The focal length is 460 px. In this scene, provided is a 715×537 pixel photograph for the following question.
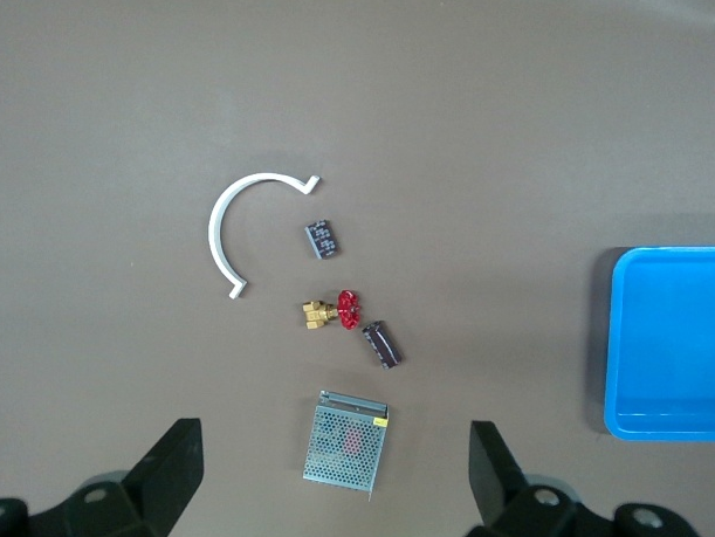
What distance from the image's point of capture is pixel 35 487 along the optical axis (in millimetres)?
681

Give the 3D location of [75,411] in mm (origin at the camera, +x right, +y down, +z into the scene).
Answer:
(-415, 211, 666)

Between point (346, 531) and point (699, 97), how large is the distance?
77.4 cm

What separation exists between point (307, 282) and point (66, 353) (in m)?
0.369

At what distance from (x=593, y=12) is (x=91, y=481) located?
0.961m

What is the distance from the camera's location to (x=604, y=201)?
0.601 meters

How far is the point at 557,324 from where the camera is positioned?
62.2 centimetres

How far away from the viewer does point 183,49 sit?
0.603 m

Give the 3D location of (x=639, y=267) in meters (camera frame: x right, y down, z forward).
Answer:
(0.383, -0.001, 0.605)

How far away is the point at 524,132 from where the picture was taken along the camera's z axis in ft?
1.955

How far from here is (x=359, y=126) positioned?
1.982ft

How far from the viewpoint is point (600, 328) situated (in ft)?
2.033

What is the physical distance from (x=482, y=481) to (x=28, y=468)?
796mm

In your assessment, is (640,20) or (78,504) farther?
(640,20)

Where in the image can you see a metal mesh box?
[346, 442]

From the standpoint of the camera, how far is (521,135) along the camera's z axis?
23.48 inches

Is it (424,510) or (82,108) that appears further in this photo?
(424,510)
